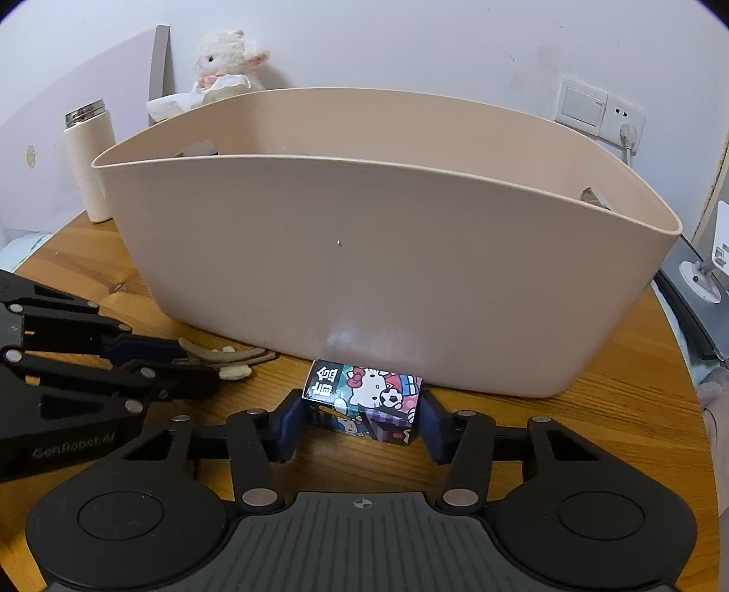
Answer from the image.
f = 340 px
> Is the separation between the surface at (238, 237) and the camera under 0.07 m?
no
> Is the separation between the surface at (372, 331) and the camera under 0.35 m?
yes
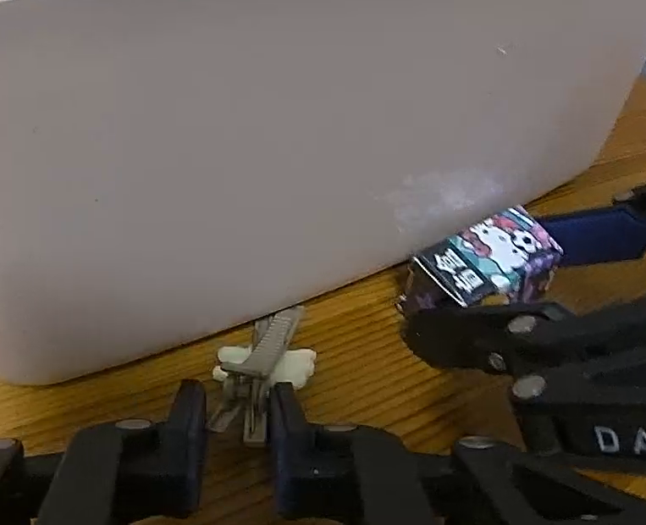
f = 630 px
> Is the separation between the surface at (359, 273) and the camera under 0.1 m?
no
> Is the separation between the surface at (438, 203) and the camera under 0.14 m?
no
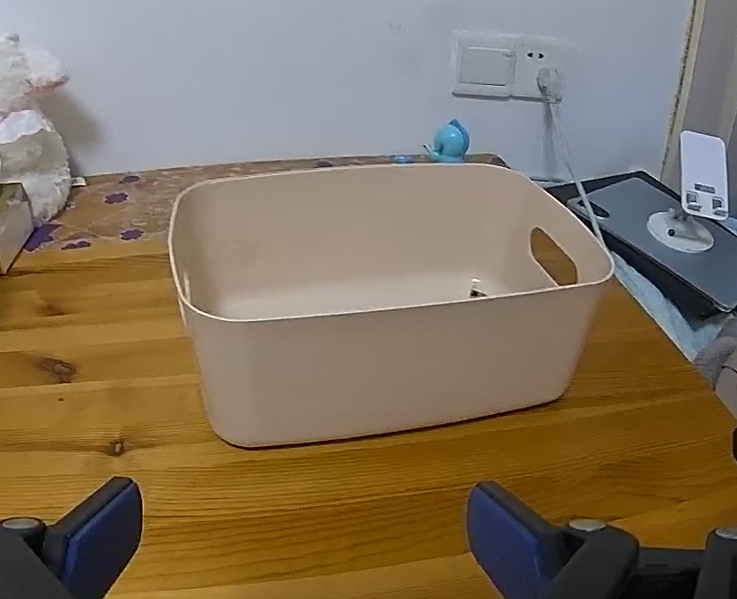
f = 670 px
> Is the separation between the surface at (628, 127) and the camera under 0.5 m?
no
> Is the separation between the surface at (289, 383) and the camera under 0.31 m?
no
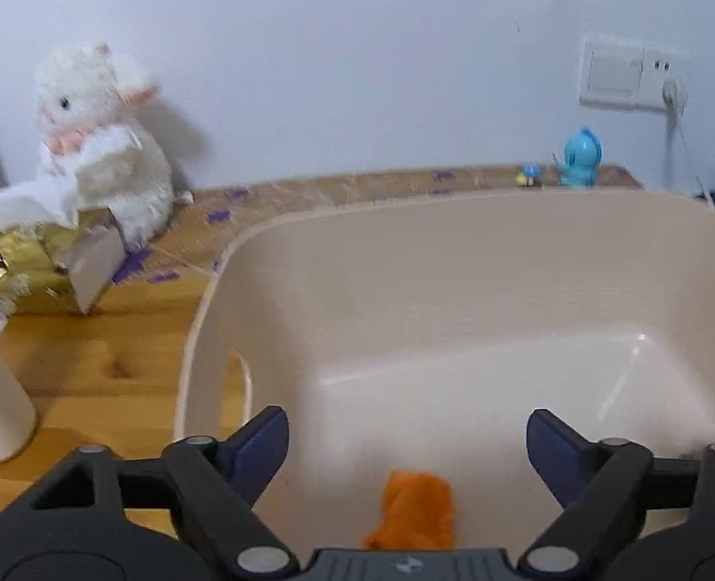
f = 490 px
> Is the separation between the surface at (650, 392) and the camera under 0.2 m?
no
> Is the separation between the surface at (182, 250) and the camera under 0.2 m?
no
